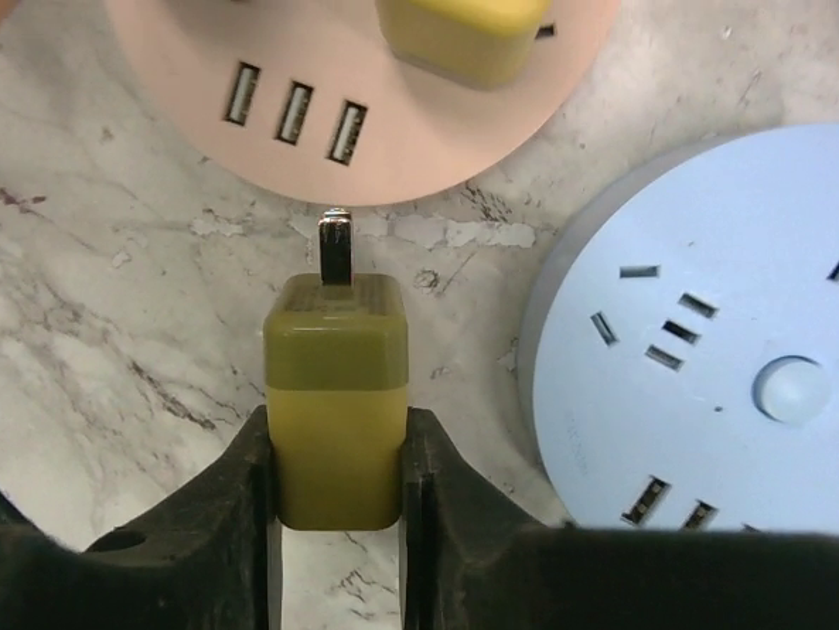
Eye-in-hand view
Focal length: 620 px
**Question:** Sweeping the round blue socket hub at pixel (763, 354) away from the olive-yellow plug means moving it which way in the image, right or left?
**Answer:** Right

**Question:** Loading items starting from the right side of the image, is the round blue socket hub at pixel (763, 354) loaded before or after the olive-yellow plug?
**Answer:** Before

